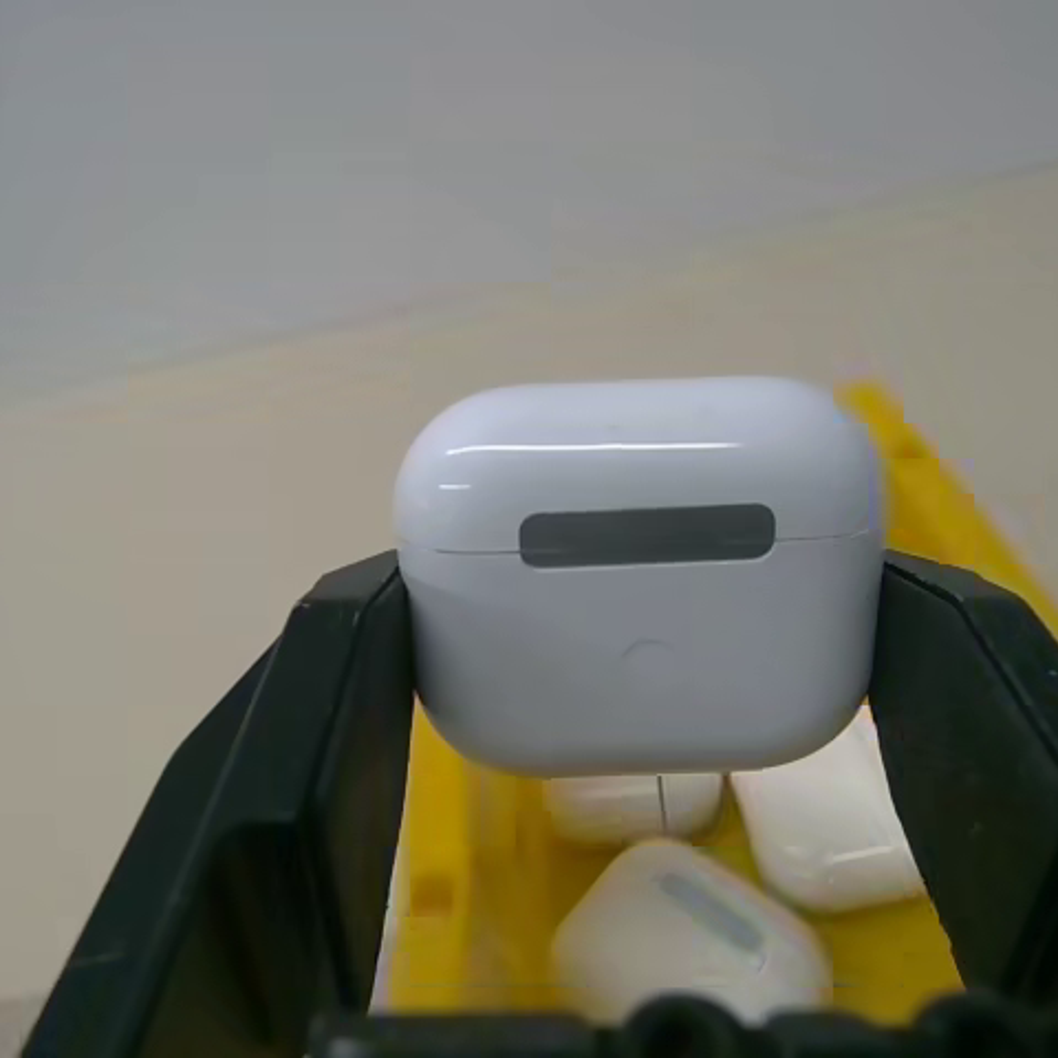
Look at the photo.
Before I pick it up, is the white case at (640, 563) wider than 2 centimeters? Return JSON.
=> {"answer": true}
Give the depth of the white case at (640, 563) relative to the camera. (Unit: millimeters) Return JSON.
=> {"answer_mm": 82}
